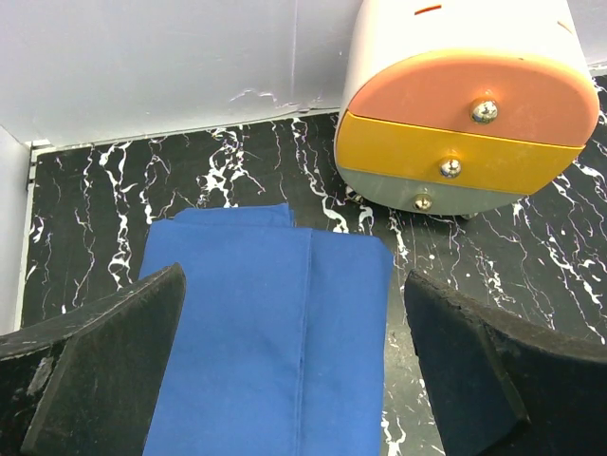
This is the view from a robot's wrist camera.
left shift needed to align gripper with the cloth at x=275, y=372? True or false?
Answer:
True.
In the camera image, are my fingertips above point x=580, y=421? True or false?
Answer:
True.
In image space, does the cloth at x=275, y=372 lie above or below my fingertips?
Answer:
Below.
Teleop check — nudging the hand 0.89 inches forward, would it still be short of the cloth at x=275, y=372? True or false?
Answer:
True.
